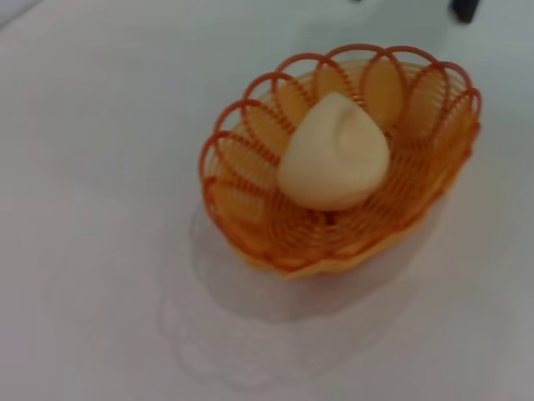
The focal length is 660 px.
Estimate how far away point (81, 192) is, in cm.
38.6
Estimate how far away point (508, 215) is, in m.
0.366
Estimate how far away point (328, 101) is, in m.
0.346
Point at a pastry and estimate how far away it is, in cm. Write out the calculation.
Pixel: (335, 156)
Endpoints: (292, 200), (372, 120)
Size in pixels = sqrt((372 - 292)^2 + (200 - 120)^2) = 113 px
Real size ≈ 6.0 cm
Distance = focal length * real size / size in pixels = 660 * 6.0 / 113 = 35.0 cm
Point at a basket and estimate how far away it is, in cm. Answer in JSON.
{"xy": [245, 239], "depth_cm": 30.4}
